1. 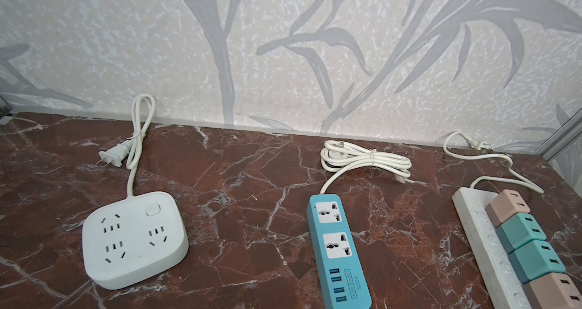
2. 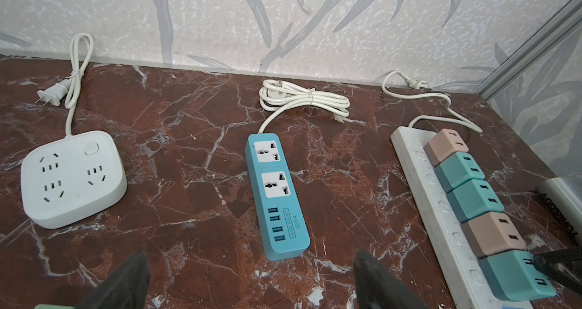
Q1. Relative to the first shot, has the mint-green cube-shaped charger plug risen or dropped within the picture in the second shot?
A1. Risen.

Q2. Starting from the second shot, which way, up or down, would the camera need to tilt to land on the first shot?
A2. Up.

